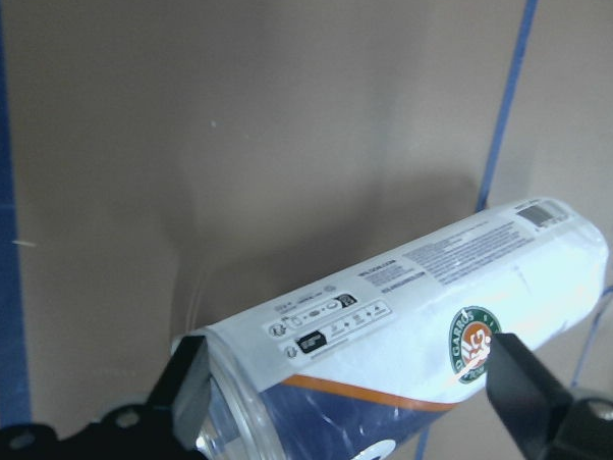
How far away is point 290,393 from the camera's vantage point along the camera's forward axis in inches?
6.04

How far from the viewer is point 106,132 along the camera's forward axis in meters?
0.156

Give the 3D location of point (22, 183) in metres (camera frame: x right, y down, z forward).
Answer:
(-0.087, -0.014, 0.148)

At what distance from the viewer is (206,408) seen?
0.142 metres

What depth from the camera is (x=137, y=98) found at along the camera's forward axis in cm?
15.8

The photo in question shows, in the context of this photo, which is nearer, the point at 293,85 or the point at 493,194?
the point at 293,85

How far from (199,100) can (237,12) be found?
3.3 cm

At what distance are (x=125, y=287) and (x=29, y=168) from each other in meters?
0.053

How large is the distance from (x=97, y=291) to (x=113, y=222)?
0.026 metres

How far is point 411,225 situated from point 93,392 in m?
0.170

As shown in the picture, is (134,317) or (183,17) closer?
(183,17)

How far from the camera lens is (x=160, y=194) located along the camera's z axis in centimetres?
17.3

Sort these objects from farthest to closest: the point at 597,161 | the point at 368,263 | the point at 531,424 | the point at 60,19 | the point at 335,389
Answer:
the point at 597,161 > the point at 368,263 > the point at 335,389 > the point at 60,19 > the point at 531,424

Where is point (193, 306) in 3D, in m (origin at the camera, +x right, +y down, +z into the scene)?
(-0.046, 0.031, 0.197)

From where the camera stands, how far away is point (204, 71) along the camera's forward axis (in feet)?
0.550

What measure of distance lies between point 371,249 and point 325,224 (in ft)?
0.117

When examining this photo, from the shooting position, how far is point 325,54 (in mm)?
192

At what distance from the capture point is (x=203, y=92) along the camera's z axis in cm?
17.0

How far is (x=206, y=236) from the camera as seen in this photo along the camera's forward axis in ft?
0.621

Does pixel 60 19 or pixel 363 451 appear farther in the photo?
pixel 363 451

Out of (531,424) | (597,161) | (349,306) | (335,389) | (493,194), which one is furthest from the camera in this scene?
(597,161)

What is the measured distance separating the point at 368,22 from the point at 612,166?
0.905ft

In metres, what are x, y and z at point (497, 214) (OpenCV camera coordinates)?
(0.098, -0.008, 0.242)
